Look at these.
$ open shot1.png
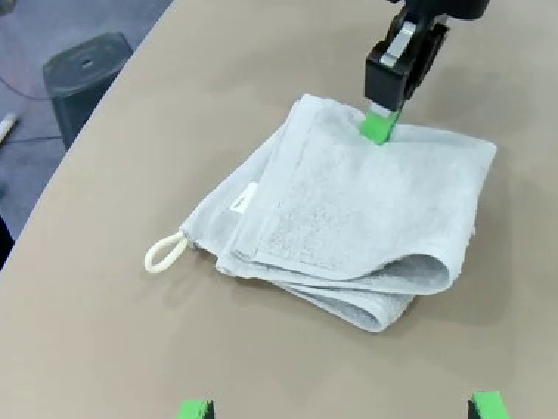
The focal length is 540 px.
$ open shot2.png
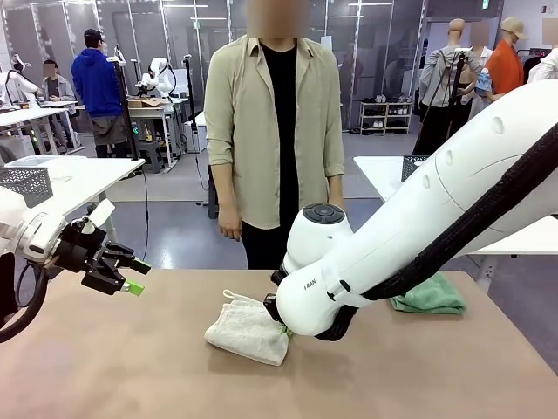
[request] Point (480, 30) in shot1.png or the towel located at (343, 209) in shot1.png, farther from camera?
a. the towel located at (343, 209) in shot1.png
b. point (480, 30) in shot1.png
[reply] b
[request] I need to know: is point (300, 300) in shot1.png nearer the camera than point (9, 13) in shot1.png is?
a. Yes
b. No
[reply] a
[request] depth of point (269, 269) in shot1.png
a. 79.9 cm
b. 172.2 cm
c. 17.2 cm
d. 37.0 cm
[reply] d
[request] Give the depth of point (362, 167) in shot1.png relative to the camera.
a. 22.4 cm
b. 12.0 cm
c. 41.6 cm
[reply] c
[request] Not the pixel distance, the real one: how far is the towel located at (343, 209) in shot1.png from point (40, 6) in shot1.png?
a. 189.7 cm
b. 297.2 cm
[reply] b
